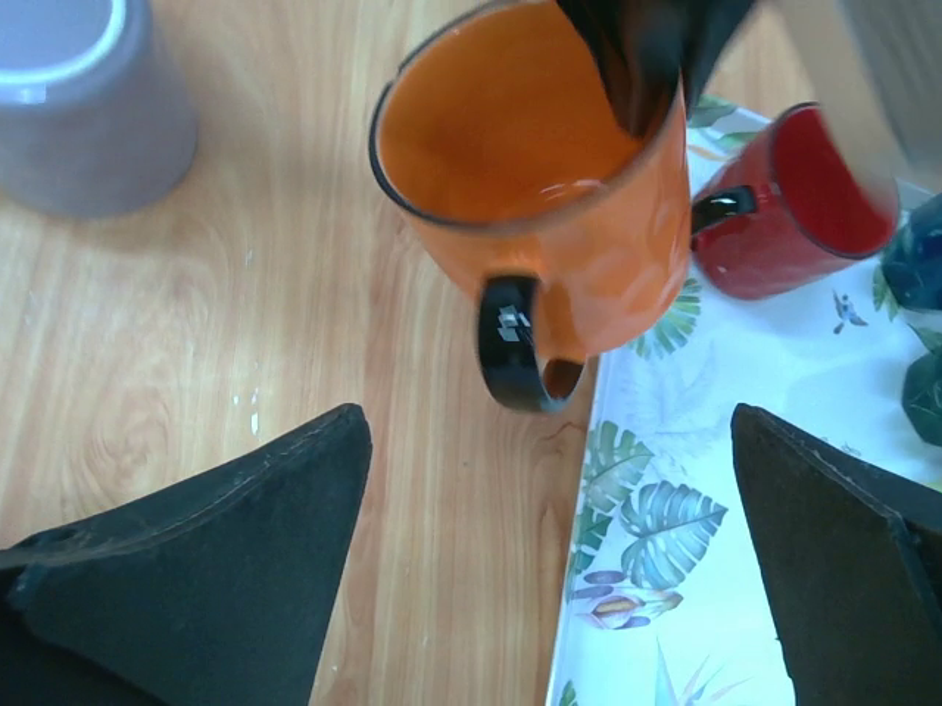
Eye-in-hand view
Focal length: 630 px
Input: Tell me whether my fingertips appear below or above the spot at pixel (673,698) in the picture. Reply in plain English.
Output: In the picture, the fingertips are above the spot at pixel (673,698).
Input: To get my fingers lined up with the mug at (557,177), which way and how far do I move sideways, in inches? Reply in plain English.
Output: Roughly 0.2 inches right for the mug at (557,177).
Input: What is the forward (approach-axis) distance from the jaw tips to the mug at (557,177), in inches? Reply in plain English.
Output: Roughly 4.1 inches ahead of the tips.
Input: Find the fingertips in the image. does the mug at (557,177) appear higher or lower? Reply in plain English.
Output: The mug at (557,177) is higher in the image.
